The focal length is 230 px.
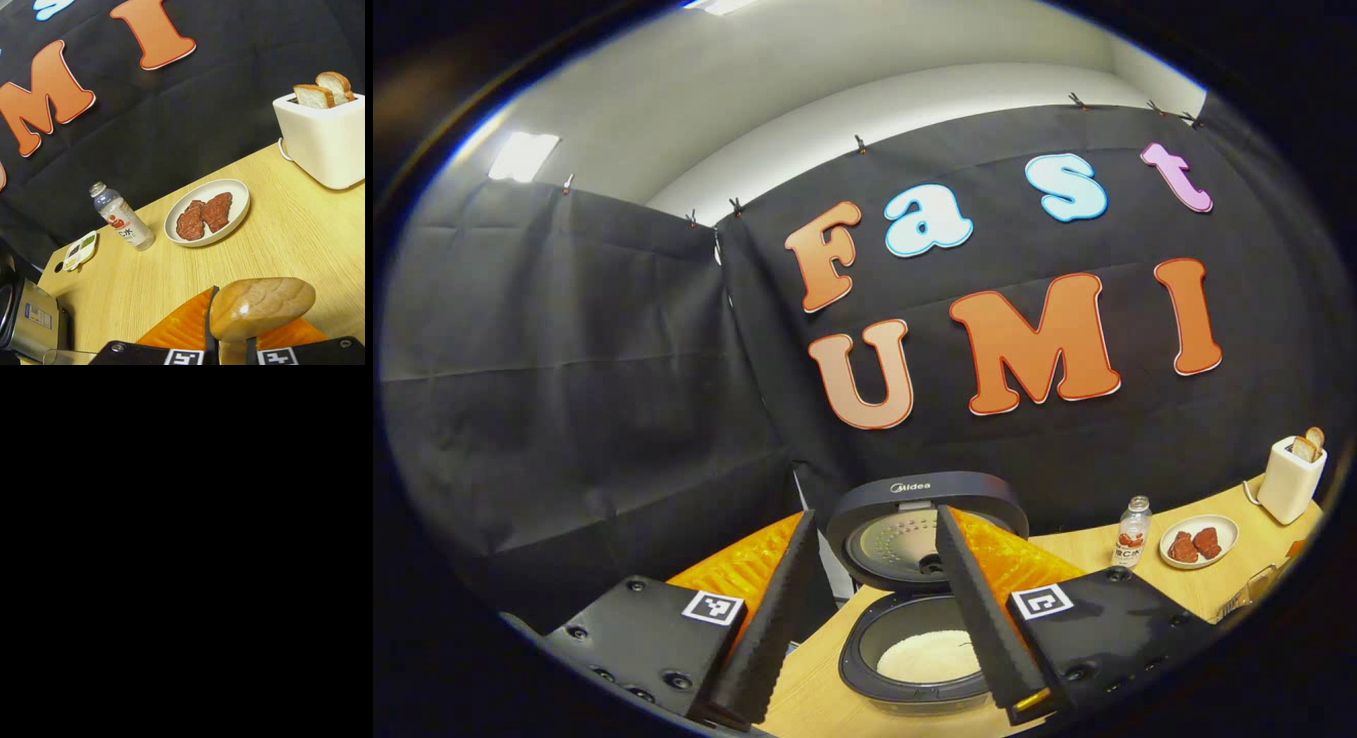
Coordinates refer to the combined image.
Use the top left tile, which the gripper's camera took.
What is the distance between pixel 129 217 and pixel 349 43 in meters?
0.864

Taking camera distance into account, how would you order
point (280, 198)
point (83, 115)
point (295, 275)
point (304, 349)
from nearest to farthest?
point (304, 349) < point (295, 275) < point (280, 198) < point (83, 115)

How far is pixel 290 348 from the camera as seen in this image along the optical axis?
5.9 cm

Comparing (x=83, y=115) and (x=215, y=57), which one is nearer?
(x=215, y=57)

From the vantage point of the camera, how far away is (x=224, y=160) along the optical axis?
0.702 meters

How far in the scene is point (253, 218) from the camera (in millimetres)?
409

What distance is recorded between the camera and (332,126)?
0.857 ft

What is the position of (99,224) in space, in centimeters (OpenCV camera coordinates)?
(-33.7, 18.4, 84.4)

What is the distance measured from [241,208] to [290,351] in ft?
1.311

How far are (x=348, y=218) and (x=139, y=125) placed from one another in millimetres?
595

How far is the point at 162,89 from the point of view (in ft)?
1.948

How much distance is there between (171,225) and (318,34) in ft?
2.509

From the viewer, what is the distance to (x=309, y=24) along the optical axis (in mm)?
441

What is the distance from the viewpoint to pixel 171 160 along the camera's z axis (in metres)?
0.706

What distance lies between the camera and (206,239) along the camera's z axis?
15.52 inches

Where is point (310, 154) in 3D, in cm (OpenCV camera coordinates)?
(22.3, -5.7, 34.8)

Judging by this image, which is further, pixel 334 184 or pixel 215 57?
pixel 215 57
